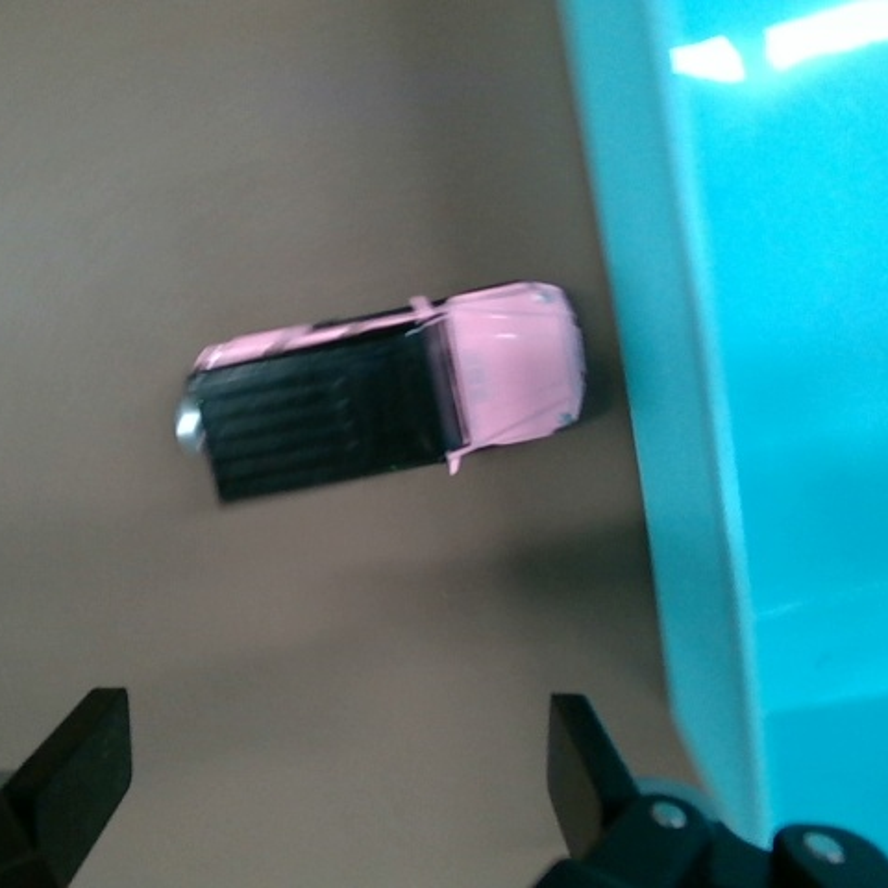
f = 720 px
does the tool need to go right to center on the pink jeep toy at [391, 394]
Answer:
Yes.
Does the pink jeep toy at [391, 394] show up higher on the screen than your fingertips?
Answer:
Yes.
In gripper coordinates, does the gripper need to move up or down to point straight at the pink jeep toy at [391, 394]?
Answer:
Up.
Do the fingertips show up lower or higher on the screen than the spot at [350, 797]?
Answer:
Higher.
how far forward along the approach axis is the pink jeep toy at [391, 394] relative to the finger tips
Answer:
3.9 centimeters.
